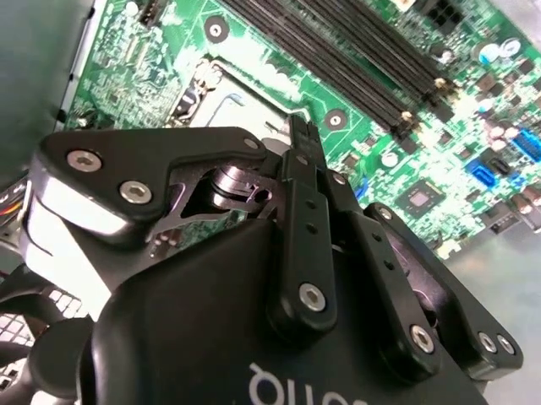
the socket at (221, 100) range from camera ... 17.6 cm
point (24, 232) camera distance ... 8.1 cm
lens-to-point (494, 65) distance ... 15.5 cm
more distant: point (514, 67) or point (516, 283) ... Point (516, 283)
